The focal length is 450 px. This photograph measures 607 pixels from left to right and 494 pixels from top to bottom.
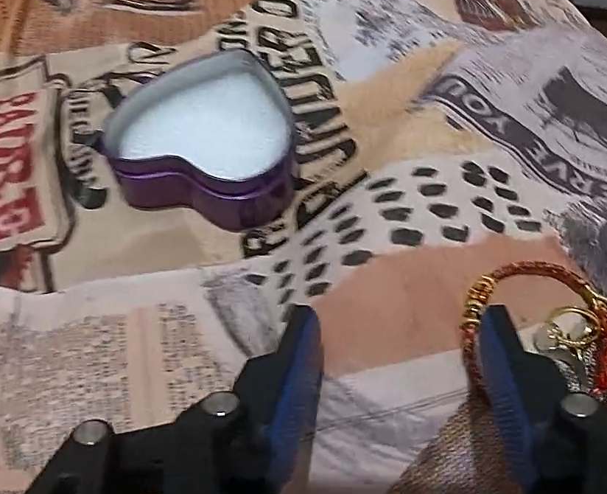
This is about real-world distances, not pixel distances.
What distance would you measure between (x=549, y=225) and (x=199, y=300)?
15.3 centimetres

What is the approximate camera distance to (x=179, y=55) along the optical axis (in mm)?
353

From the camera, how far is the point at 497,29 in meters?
0.36

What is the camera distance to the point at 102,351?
0.574ft

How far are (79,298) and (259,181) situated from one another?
0.10m

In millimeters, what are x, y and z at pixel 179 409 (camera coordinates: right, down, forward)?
(-49, 61, 160)

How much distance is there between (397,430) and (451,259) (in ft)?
0.22

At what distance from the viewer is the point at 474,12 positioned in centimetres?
39.5

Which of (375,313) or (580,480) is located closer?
(580,480)

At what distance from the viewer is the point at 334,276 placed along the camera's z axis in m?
0.16

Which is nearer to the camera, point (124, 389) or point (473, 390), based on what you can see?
point (473, 390)

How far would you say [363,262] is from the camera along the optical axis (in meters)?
0.16

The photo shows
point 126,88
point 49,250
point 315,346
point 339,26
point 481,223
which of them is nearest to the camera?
point 315,346

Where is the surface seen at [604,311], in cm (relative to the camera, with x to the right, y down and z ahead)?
(10.6, 2.6, 13.5)

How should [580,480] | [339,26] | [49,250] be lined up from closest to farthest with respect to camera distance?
[580,480] < [49,250] < [339,26]

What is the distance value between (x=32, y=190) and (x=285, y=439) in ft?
0.72

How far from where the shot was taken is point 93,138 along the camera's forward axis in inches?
9.50

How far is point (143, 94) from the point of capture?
22.8cm

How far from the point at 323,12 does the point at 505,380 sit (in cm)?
33.1

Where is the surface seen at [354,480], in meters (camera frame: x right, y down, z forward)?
(0.011, 0.062, 0.109)

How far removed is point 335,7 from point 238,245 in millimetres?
240

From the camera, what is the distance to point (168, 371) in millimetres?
171

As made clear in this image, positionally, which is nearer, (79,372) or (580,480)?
(580,480)
